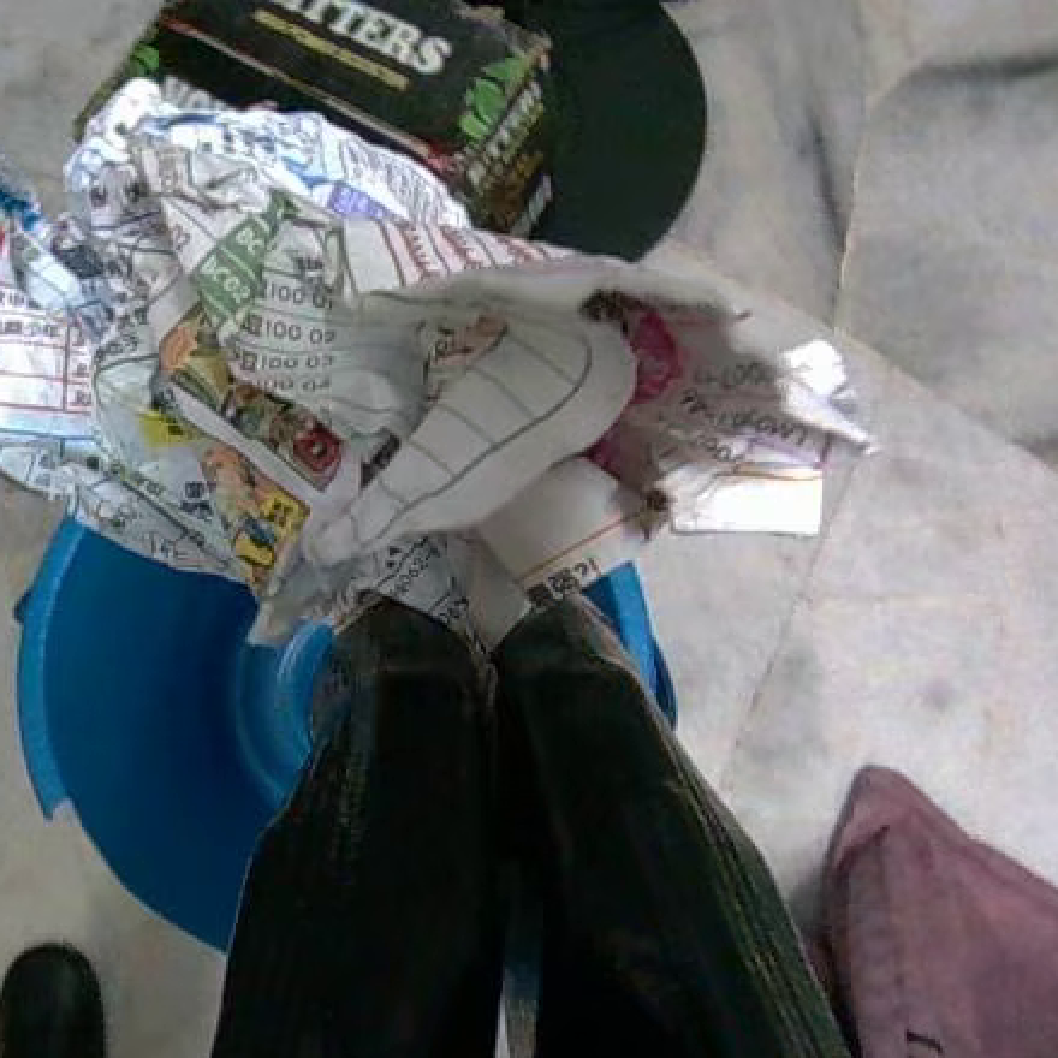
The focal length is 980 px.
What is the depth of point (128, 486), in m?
0.11
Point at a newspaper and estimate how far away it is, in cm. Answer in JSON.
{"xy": [328, 395], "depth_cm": 8.8}
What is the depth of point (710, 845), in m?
0.06
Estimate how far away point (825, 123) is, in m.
0.68
